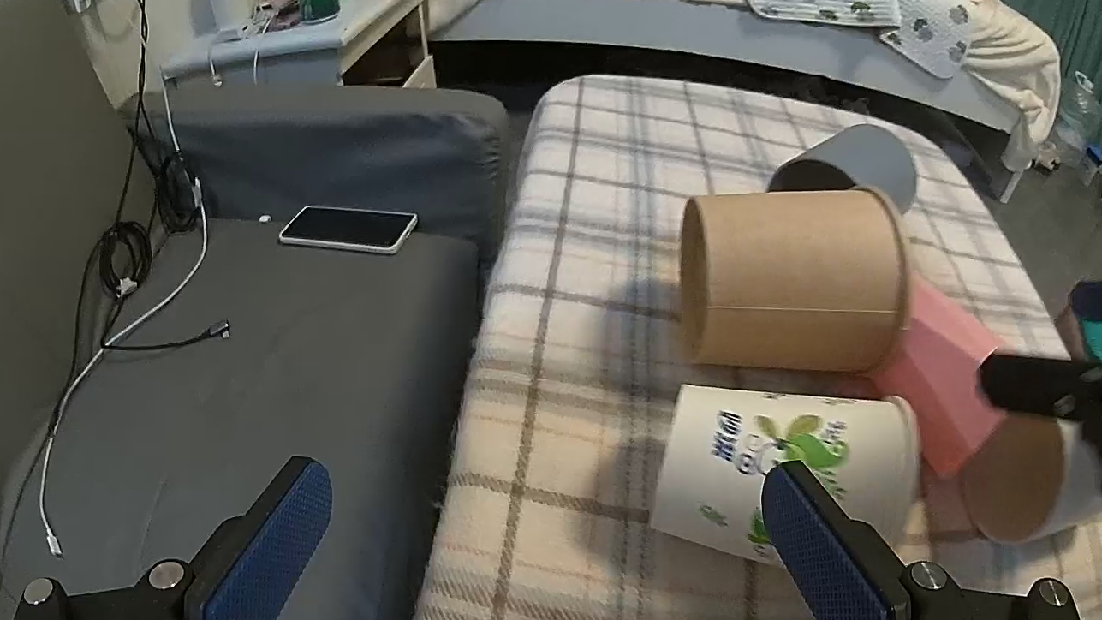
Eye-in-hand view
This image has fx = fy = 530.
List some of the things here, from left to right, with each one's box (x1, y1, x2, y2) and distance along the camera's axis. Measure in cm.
smartphone: [279, 206, 417, 254]; 58.2 cm
white paper cup: [651, 385, 920, 563]; 15.0 cm
brown cardboard cup: [680, 188, 911, 373]; 18.1 cm
gray cup: [768, 124, 917, 213]; 24.6 cm

